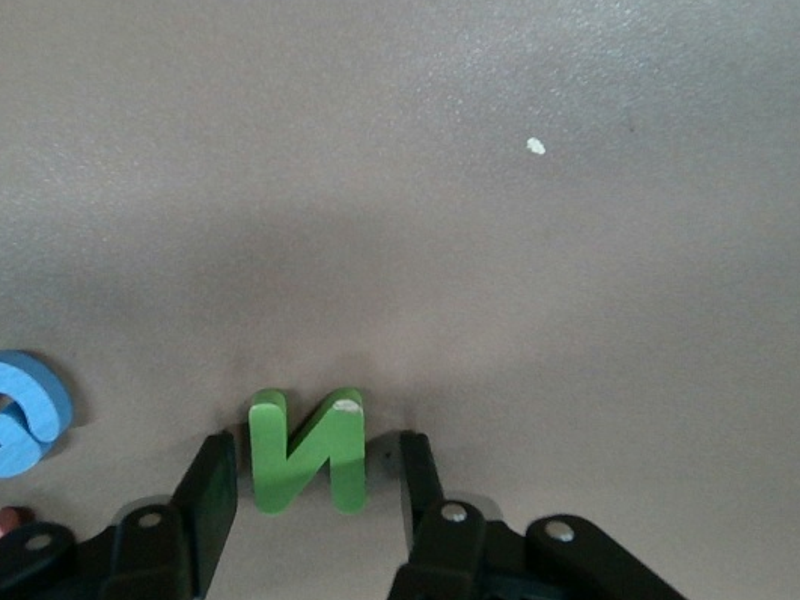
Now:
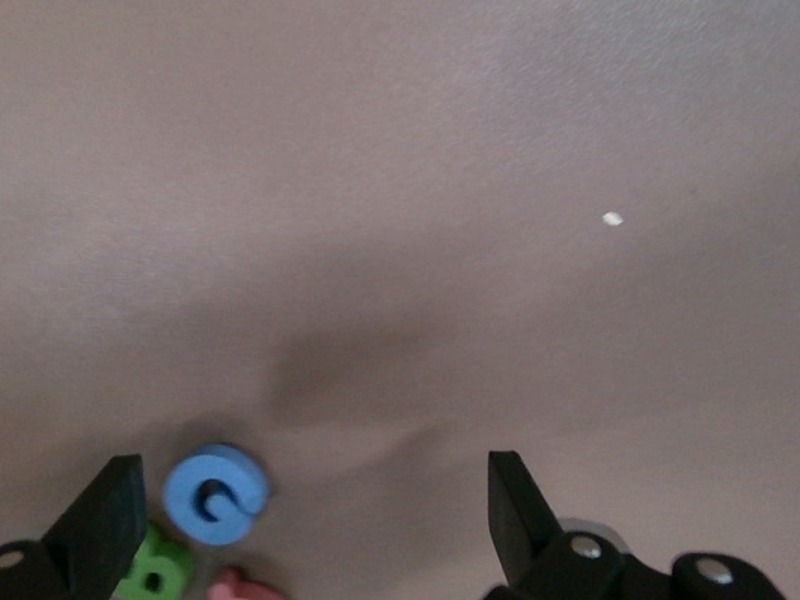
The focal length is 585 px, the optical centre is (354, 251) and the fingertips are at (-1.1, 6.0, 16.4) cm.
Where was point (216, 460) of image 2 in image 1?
[8, 370]
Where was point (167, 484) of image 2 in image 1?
out of view
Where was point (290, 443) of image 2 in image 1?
[108, 364]
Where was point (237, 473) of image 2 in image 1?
[32, 390]
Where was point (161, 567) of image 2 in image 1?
out of view
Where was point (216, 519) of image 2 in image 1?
out of view
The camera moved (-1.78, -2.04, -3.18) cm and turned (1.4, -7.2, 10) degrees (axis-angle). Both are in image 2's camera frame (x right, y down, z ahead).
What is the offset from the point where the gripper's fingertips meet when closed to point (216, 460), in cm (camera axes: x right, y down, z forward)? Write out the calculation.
In image 1: (8, 370)
Lens distortion: small
With the camera's turn undone = (8, 370) rotated by (-1.4, 7.2, -10) degrees = (124, 426)
Shift in x = 124 − 216 = -92 px
Pixels from centre = 124 − 354 = -230 px
Depth = (focal length × move right − pixels from centre × move ahead) ÷ shift = (585 × (-1.78) − (-230) × (-3.18)) ÷ (-92) = (-1041.3 − 731.4) ÷ (-92) = -1772.7 ÷ (-92) = 19.3 cm
Right of the camera = (x − centre x) × depth ÷ focal length = (216 − 354) × 19.3 ÷ 585 = -4.6 cm
Down from the camera = (y − centre y) × depth ÷ focal length = (460 − 251) × 19.3 ÷ 585 = 6.9 cm
Offset = (right, down, depth) − fingertips = (-4.6, 6.9, 19.3) − (-1.1, 6.0, 16.4) = (-3.5, 0.9, 2.9) cm
Between the fingers? no
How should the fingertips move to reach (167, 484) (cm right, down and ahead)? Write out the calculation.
In image 1: out of view, so can't triangulate
Depth ≈ 19.1 cm
Right of the camera = (x − centre x) × depth ÷ focal length = (167 − 354) × 19.1 ÷ 585 = -6.1 cm
Down from the camera = (y − centre y) × depth ÷ focal length = (484 − 251) × 19.1 ÷ 585 = 7.6 cm
Offset = (right, down, depth) − fingertips = (-6.1, 7.6, 19.1) − (-1.1, 6.0, 16.4) = (-5.0, 1.6, 2.7) cm
Between the fingers? no
